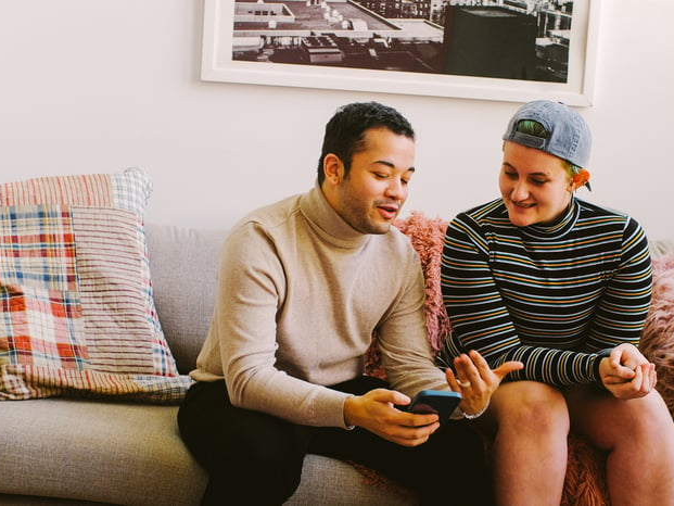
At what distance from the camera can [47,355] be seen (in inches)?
70.8

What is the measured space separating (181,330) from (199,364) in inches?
14.1

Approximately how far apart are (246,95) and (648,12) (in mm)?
1230

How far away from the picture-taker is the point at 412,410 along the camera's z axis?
1.36 m

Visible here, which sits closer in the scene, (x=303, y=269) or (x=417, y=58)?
(x=303, y=269)

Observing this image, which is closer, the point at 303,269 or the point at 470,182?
the point at 303,269

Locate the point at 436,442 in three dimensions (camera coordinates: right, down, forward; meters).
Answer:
(0.19, 0.36, 1.53)

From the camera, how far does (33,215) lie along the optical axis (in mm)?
1925

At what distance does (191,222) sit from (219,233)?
22 cm

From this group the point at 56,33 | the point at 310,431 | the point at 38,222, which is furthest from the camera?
the point at 56,33

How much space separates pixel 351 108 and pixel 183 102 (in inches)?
34.6

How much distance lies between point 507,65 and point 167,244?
1.12m

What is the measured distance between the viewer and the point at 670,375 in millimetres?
1839

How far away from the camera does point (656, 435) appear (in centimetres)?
146

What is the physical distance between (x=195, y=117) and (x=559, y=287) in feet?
3.99

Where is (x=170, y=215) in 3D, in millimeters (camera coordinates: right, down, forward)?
(-485, -109, 2364)

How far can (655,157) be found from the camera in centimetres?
246

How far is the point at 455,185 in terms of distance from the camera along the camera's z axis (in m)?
2.42

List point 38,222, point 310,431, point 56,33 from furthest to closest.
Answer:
point 56,33 > point 38,222 > point 310,431

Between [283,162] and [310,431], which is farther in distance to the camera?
[283,162]

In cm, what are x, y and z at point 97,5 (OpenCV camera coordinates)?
(-68, -70, 230)

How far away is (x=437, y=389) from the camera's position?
1.61 meters

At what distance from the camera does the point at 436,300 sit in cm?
193
